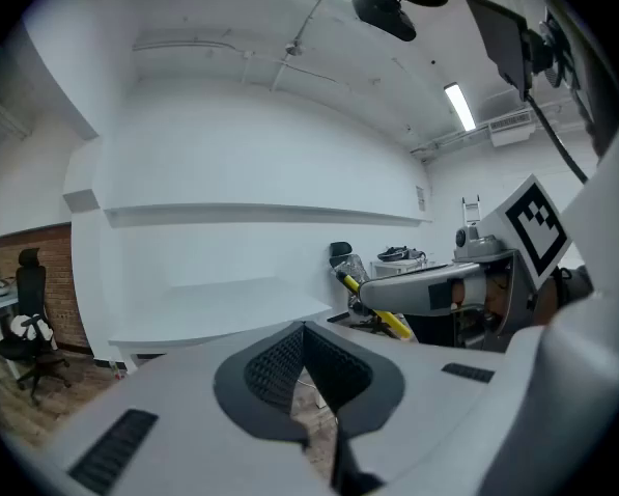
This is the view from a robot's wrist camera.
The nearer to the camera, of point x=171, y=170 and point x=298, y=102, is point x=171, y=170.
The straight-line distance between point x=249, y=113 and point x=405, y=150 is 314 cm.
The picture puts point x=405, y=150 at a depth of 275 cm.
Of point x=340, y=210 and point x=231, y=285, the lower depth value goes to point x=231, y=285.
